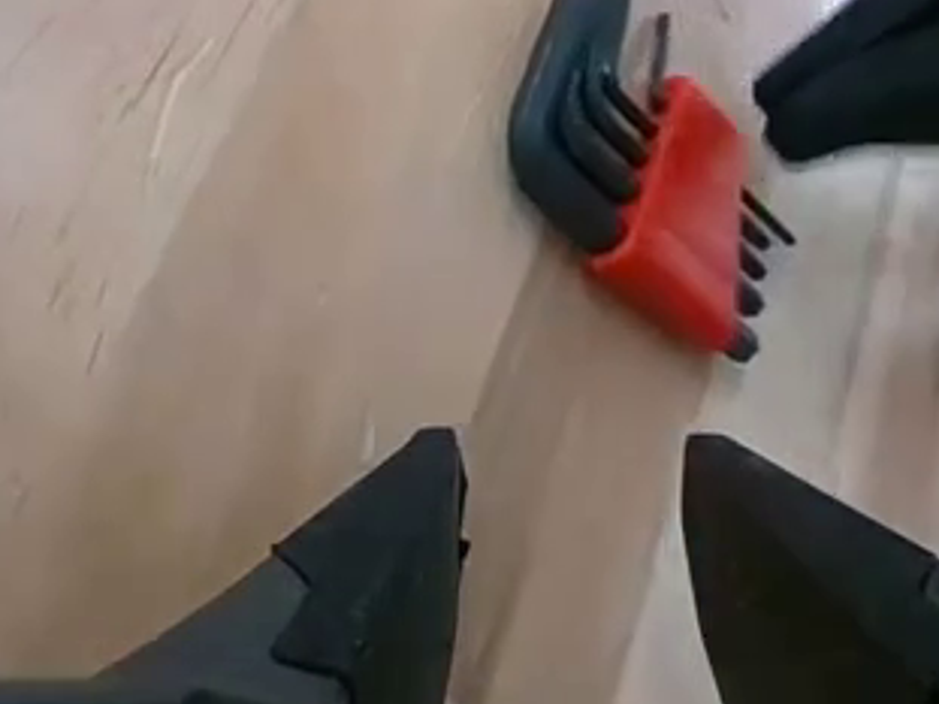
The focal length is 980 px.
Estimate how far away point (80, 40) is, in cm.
9.9
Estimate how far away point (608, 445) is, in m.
0.145
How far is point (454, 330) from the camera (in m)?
0.128
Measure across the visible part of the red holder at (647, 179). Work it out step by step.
True size ≈ 3.5 cm
Opposite edges: (653, 326), (735, 131)
Size in pixels = √((735 - 653)² + (326 - 131)²) = 212 px
